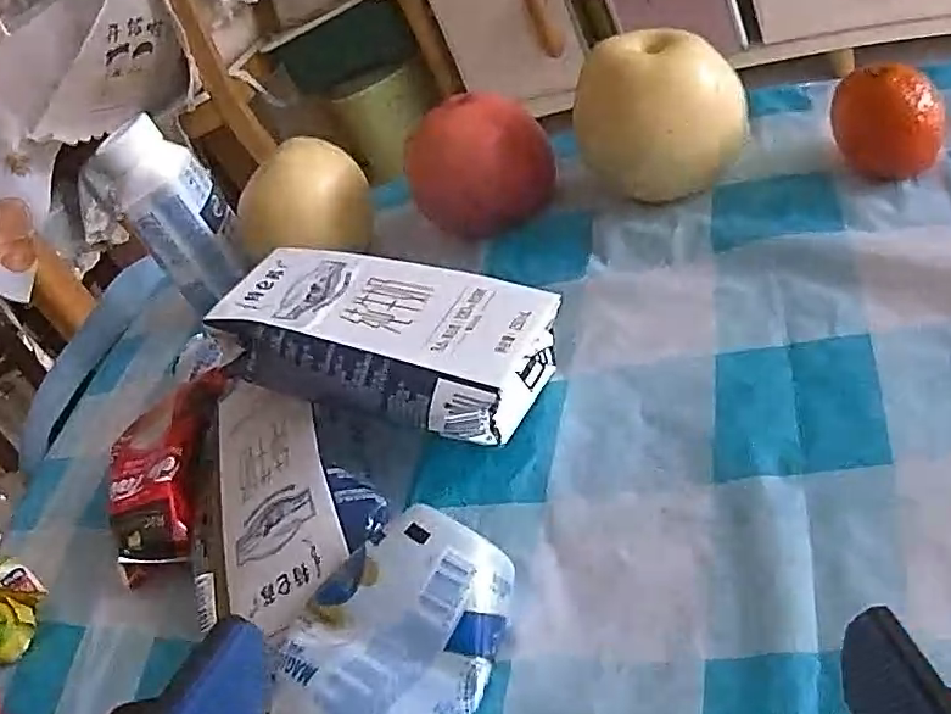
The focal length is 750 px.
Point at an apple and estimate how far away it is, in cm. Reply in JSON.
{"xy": [481, 163], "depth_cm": 33.7}
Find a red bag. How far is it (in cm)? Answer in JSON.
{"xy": [154, 464], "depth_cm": 29.5}
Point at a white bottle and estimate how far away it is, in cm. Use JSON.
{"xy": [169, 212], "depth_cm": 37.8}
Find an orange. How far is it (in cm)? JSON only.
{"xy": [889, 121], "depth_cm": 26.9}
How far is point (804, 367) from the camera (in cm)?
24.1
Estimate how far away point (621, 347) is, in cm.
28.0
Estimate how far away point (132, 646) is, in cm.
26.9
